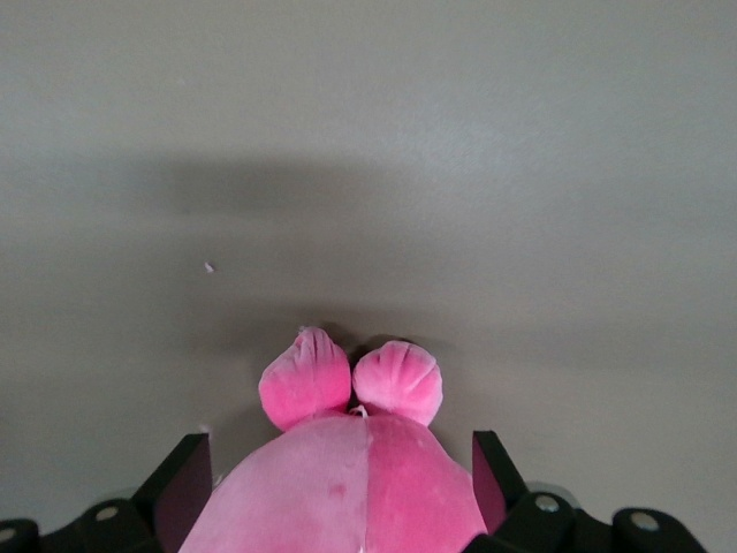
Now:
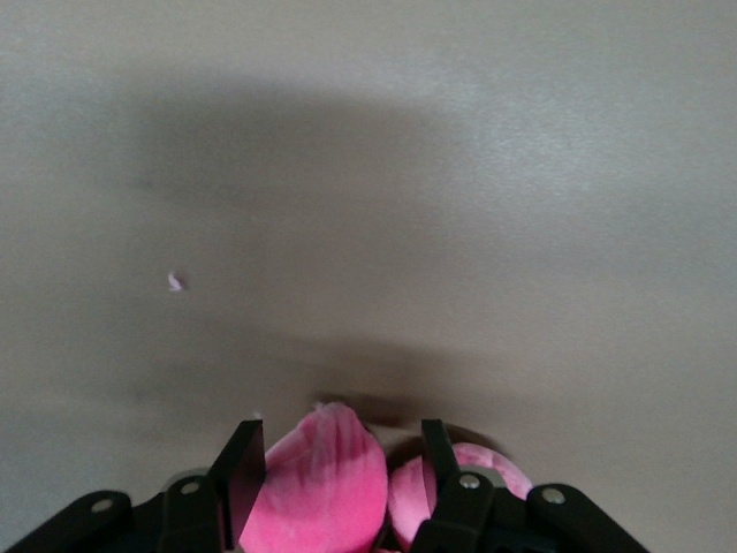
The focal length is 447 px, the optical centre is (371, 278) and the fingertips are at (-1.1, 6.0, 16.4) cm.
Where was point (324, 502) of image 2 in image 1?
[310, 379]
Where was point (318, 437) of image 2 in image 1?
[304, 345]
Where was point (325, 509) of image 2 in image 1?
[312, 383]
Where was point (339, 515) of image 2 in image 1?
[321, 385]
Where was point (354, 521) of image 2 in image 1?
[330, 388]
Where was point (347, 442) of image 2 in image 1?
[321, 347]
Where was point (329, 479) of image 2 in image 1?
[312, 367]
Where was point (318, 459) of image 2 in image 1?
[304, 356]
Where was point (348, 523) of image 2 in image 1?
[327, 390]
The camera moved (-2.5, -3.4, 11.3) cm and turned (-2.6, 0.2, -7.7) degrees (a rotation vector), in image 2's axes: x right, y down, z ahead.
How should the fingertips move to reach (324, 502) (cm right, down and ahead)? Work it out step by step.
Same point in image 1: (310, 379)
Lens distortion: small
With the camera's turn undone = (310, 379) rotated by (2.6, -0.2, 7.7) degrees = (297, 349)
Shift in y = 349 - 502 = -153 px
Pixels from centre = 349 - 278 = 71 px
Depth = (focal length * move down - pixels from centre * move ahead) / shift = (447 * (-3.4) - 71 * 11.3) / (-153) = (-1519.8 - 802.3) / (-153) = -2322.1 / (-153) = 15.2 cm
Right of the camera = (x - centre x) * depth / focal length = (324 - 371) * 15.2 / 447 = -1.6 cm
Down from the camera = (y - centre y) * depth / focal length = (502 - 278) * 15.2 / 447 = 7.6 cm
Offset = (right, down, depth) - fingertips = (-1.6, 7.6, 15.2) - (-1.1, 6.0, 16.4) = (-0.5, 1.6, -1.2) cm
Would closing now pinch that exact spot? maybe
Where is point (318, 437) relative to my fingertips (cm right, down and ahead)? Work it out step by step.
Same point in image 1: (304, 345)
Lens distortion: small
With the camera's turn undone = (304, 345) rotated by (2.6, -0.2, 7.7) degrees = (296, 315)
Shift in y = 315 - 437 = -122 px
Pixels from centre = 315 - 278 = 37 px
Depth = (focal length * move down - pixels from centre * move ahead) / shift = (447 * (-3.4) - 37 * 11.3) / (-122) = (-1519.8 - 418.1) / (-122) = -1937.9 / (-122) = 15.9 cm
Right of the camera = (x - centre x) * depth / focal length = (318 - 371) * 15.9 / 447 = -1.9 cm
Down from the camera = (y - centre y) * depth / focal length = (437 - 278) * 15.9 / 447 = 5.7 cm
Offset = (right, down, depth) - fingertips = (-1.9, 5.7, 15.9) - (-1.1, 6.0, 16.4) = (-0.8, -0.3, -0.5) cm
Would closing now pinch that exact spot? yes
